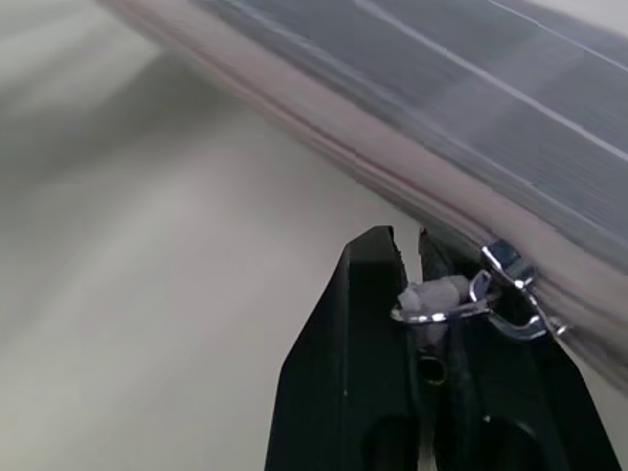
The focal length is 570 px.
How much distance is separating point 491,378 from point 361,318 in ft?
0.054

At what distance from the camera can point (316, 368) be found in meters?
0.066

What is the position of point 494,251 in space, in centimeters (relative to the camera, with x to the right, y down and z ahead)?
(2.4, 0.2, 7.4)

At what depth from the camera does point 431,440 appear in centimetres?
6.8

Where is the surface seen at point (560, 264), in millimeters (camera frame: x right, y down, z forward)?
(32, 4, 72)

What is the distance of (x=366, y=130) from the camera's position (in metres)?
0.084

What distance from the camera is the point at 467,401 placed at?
0.200 ft

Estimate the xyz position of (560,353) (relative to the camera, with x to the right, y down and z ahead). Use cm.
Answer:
(2.9, 1.4, 6.5)

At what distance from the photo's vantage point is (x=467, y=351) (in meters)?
0.065

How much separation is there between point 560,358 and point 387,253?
0.025 metres

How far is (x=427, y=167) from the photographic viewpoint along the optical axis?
81mm

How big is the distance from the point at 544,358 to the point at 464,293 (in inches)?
0.48

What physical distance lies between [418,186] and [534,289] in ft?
0.070

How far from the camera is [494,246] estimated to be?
0.075 metres

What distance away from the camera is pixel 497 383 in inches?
2.43

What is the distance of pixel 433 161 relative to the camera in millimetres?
81
